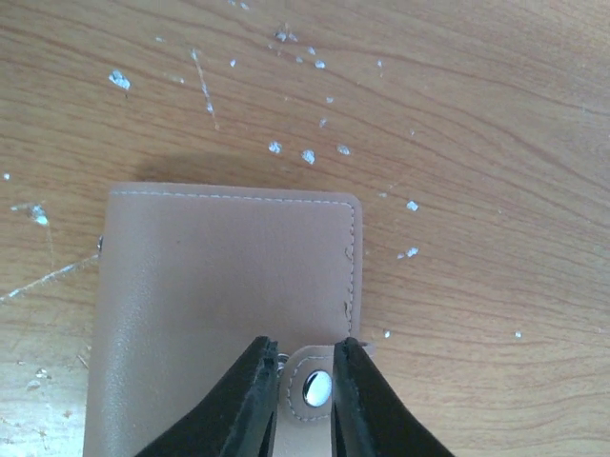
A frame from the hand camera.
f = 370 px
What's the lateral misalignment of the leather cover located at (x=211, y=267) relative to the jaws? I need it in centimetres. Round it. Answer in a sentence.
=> For the fingers to line up with the leather cover, the hand should shift 3 centimeters left.
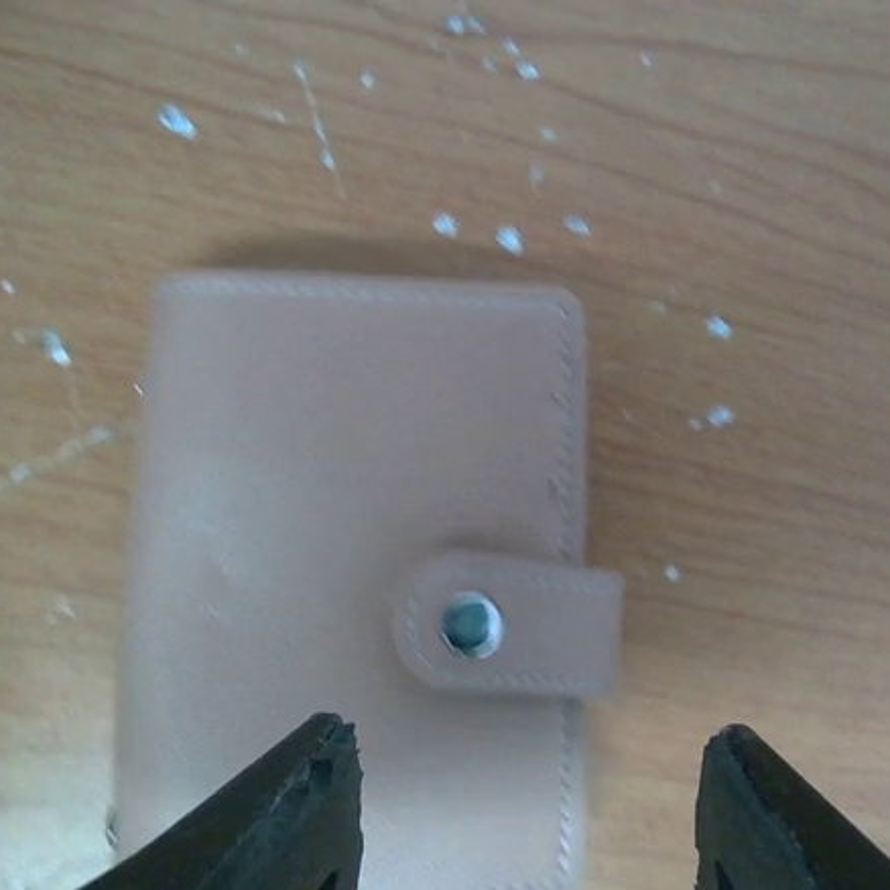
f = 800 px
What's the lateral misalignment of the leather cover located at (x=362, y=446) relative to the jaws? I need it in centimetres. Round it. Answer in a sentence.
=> For the fingers to line up with the leather cover located at (x=362, y=446), the hand should shift 3 centimeters left.
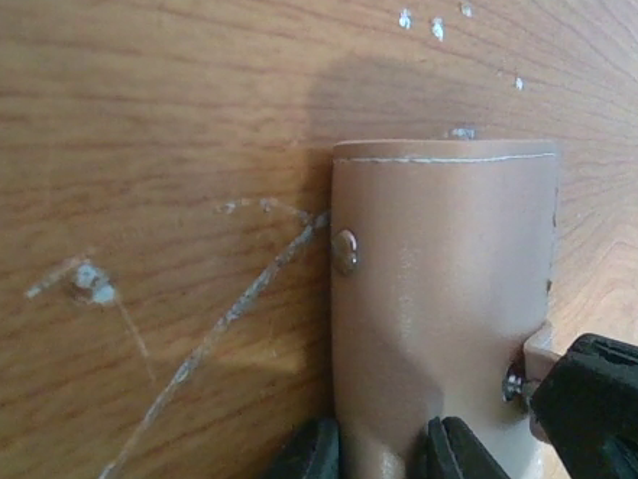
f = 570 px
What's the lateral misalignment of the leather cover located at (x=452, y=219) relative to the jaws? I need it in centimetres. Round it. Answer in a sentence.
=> For the fingers to line up with the leather cover, the hand should shift 1 centimeter right.
